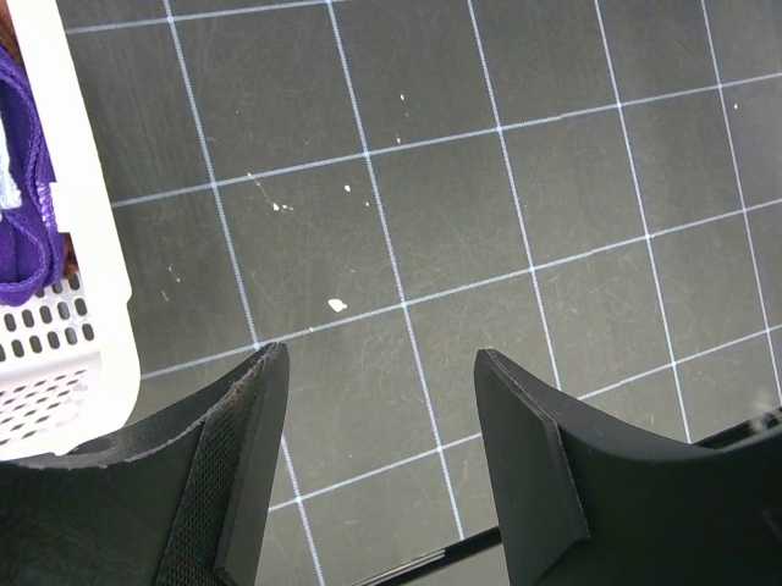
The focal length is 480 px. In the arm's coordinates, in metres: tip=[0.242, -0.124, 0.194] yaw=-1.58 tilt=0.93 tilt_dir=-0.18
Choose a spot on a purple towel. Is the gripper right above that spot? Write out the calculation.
Purple towel: at (25, 183)
Going straight down, the gripper lands at: (322, 331)
Gap right in the picture ≈ -0.146 m
Gap up in the picture ≈ 0.073 m
Picture right, in the arm's axes = (cos(yaw), sin(yaw)) = (cos(-1.58), sin(-1.58)) = (-0.009, -1.000)
Picture up, in the arm's axes = (-sin(yaw), cos(yaw)) = (1.000, -0.009)
Move = gap right × picture right + gap up × picture up = -0.146 × (-0.009, -1.000) + 0.073 × (1.000, -0.009) = (0.074, 0.145) m
Target = tip + move = (0.242, -0.124) + (0.074, 0.145) = (0.316, 0.021) m
Distance to move = √(0.074² + 0.145²) = 0.163 m
Lined up (within 0.02 m)? 0.163 ≥ 0.02, so no
